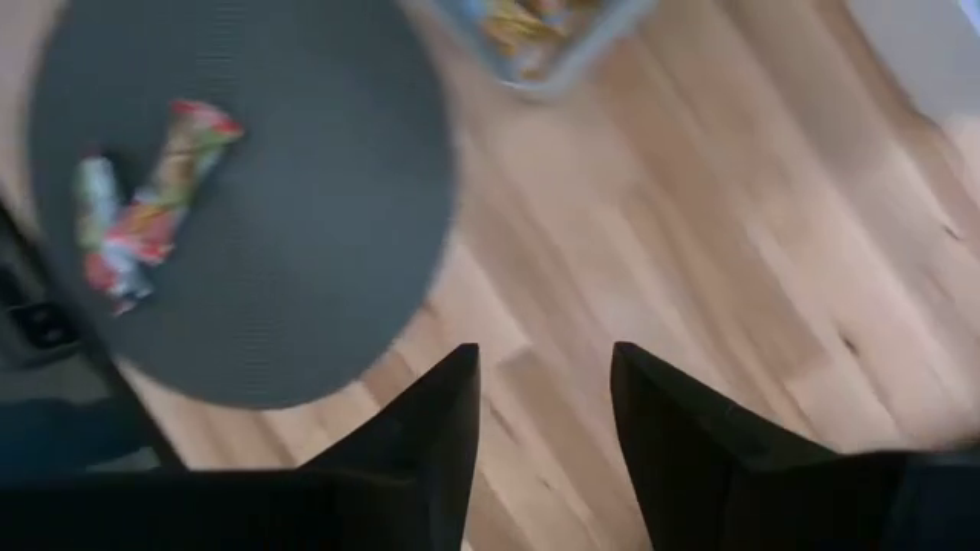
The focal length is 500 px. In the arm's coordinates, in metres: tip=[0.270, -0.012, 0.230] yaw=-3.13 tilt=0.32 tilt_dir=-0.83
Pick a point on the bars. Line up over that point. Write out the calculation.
Bars: at (146, 207)
Spot straight below the gripper: (586, 264)
Offset right in the image ≈ -0.324 m
Offset up in the image ≈ 0.039 m
Image right, in the arm's axes = (cos(yaw), sin(yaw)) = (cos(-3.13), sin(-3.13)) = (-1.000, -0.012)
Image up, in the arm's axes = (-sin(yaw), cos(yaw)) = (0.012, -1.000)
Move = offset right · image right + offset up · image up = -0.324 · (-1.000, -0.012) + 0.039 · (0.012, -1.000) = (0.324, -0.035) m
Target = tip + move = (0.270, -0.012) + (0.324, -0.035) = (0.594, -0.047) m
Distance to move = √(0.324² + (-0.035)²) = 0.326 m
Lined up already (within 0.02 m)? 0.326 ≥ 0.02, so no
